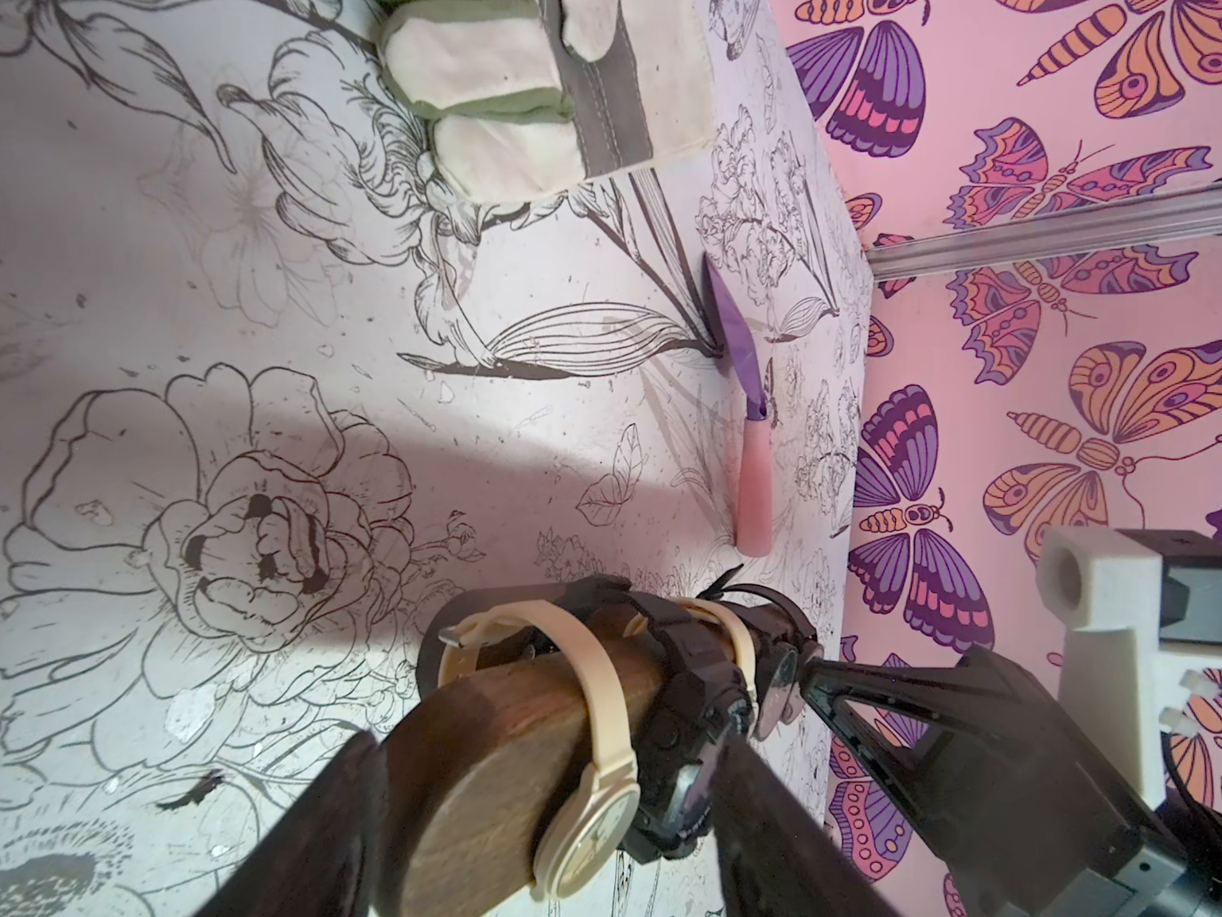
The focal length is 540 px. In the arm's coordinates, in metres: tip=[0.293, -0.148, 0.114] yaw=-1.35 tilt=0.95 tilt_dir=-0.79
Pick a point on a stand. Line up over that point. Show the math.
Stand: at (500, 778)
Where the gripper would land: (469, 721)
Offset right in the image ≈ 0.004 m
Offset up in the image ≈ -0.012 m
Image right, in the arm's axes = (cos(yaw), sin(yaw)) = (cos(-1.35), sin(-1.35)) = (0.219, -0.976)
Image up, in the arm's axes = (-sin(yaw), cos(yaw)) = (0.976, 0.219)
Move = offset right × image right + offset up × image up = 0.004 × (0.219, -0.976) + (-0.012) × (0.976, 0.219) = (-0.011, -0.007) m
New position = tip + move = (0.293, -0.148) + (-0.011, -0.007) = (0.282, -0.155) m
Distance to move = √((-0.011)² + (-0.007)²) = 0.013 m
Lined up before the move (within 0.02 m)? 0.013 < 0.02, so yes
